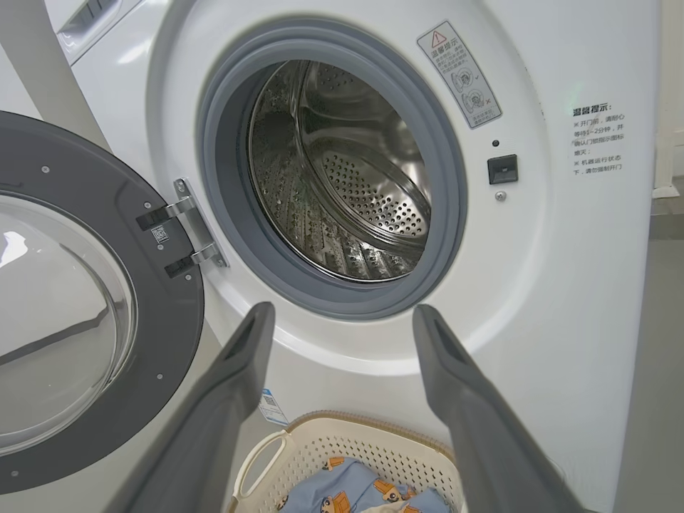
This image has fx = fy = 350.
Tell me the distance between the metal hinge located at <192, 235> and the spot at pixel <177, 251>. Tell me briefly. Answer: ~3.0 cm
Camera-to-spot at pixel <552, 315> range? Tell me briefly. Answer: Depth: 31.1 cm.
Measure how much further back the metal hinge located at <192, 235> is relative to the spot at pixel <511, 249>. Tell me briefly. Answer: By about 16.9 cm.
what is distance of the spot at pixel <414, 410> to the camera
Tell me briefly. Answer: Its depth is about 46.6 cm.
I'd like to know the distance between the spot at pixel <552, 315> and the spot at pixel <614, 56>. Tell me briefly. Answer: Estimated: 20.3 cm.
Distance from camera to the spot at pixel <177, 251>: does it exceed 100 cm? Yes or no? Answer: No
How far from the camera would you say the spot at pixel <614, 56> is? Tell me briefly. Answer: Roughly 20.7 cm from the viewpoint.
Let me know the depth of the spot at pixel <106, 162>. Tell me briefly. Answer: The spot at pixel <106, 162> sits about 40.2 cm away.
